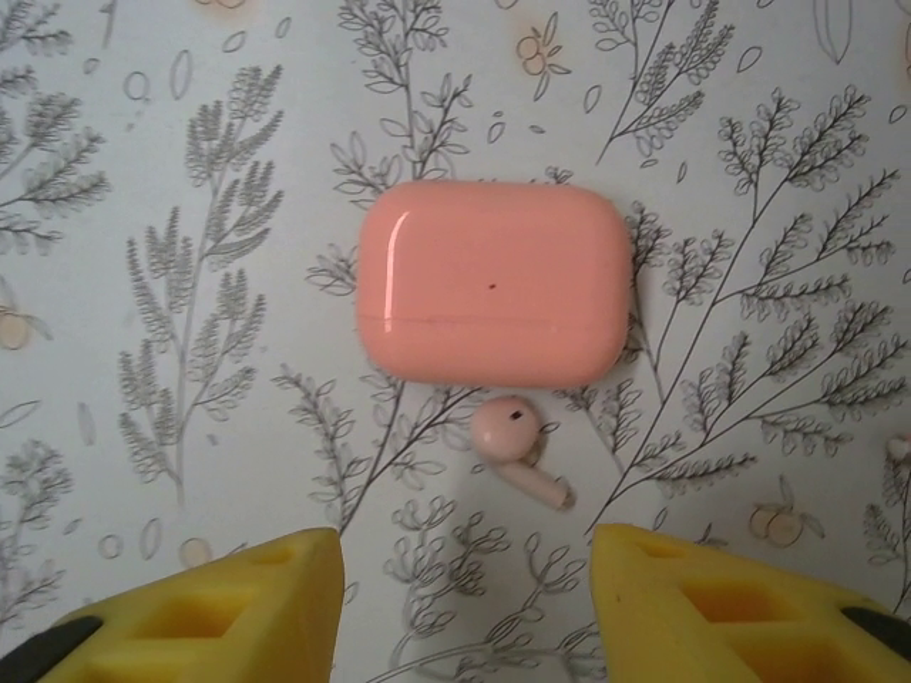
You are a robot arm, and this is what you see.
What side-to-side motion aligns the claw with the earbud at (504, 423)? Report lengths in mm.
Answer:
right 10
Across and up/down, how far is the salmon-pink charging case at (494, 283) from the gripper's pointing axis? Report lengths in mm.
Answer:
right 6 / up 34
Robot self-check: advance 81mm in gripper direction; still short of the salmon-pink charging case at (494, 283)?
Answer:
No
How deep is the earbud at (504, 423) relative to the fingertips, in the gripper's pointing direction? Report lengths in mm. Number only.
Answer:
40
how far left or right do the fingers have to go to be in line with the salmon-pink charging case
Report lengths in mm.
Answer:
right 6
